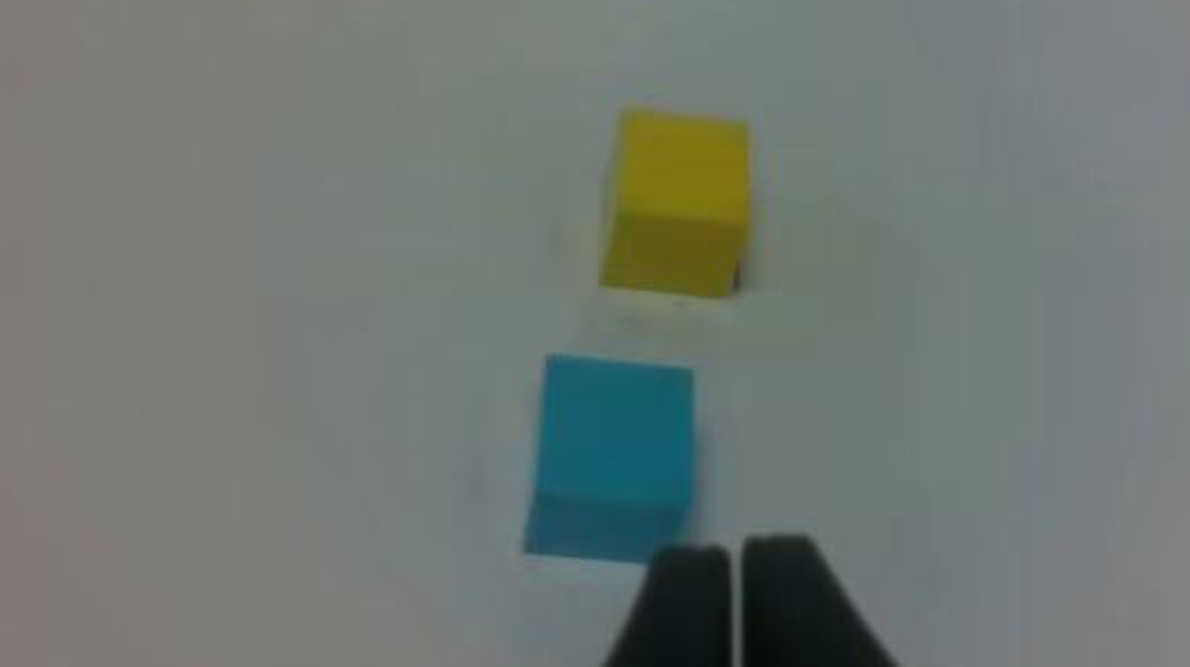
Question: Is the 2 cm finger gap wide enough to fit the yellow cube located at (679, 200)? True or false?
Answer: false

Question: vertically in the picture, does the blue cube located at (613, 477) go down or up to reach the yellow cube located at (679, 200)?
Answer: up

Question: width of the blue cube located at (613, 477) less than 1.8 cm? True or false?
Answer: false

